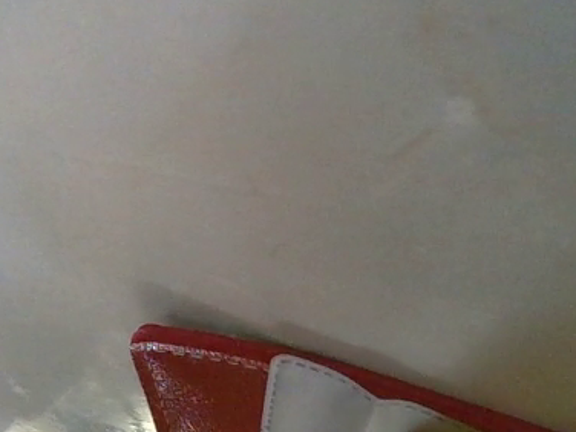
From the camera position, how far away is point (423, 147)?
62 millimetres

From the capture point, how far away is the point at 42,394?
0.521 ft

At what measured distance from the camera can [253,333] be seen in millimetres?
95

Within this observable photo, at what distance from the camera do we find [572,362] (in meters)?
0.072

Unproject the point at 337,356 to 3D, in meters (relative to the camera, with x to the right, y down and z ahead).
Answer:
(0.007, 0.021, 0.090)

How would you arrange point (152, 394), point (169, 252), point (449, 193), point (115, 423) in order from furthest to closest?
point (115, 423) > point (152, 394) > point (169, 252) > point (449, 193)

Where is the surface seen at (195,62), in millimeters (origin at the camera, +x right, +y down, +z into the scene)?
(-10, -17, 66)

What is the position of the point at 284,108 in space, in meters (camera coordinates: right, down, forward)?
(-0.001, -0.011, 0.065)

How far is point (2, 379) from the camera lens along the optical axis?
0.165 meters

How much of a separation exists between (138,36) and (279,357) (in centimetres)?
5.2

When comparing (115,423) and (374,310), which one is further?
(115,423)

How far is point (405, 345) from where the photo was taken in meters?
0.082

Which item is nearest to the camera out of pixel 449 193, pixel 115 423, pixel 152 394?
pixel 449 193

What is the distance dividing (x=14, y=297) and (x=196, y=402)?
0.160ft

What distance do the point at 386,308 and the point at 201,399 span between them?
0.046m

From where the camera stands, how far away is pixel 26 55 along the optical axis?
0.247ft

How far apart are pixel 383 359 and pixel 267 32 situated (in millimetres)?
49

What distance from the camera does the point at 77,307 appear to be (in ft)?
0.378

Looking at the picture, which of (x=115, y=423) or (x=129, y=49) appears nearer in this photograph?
(x=129, y=49)

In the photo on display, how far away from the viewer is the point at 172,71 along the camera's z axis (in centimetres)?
6.8

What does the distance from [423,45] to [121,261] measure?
62 mm

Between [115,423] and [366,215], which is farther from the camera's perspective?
[115,423]

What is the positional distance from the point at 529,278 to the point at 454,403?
2.7 cm
